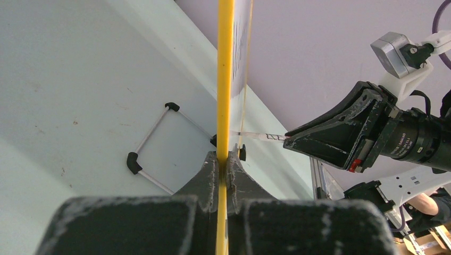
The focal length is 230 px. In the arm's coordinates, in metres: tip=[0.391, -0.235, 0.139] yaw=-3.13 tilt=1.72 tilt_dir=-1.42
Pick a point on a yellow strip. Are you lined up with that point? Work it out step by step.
Yellow strip: pixel (226, 24)
Going straight down, the gripper lands at: (123, 233)
Error right in the picture ≈ -0.057 m (measured parallel to the ground, though from here the point appears right of the landing spot)
Error up in the picture ≈ -0.011 m (measured parallel to the ground, though from here the point appears above the landing spot)
Picture right, in the arm's axes = (cos(yaw), sin(yaw)) = (cos(-3.13), sin(-3.13)) = (-1.000, -0.012)
Picture up, in the arm's axes = (-sin(yaw), cos(yaw)) = (0.012, -1.000)
Move = error right × picture right + error up × picture up = -0.057 × (-1.000, -0.012) + (-0.011) × (0.012, -1.000) = (0.057, 0.012) m
New position = tip + move = (0.391, -0.235) + (0.057, 0.012) = (0.448, -0.223) m
Distance to move = √(0.057² + 0.012²) = 0.058 m
Lined up (within 0.02 m)? 0.058 ≥ 0.02, so no
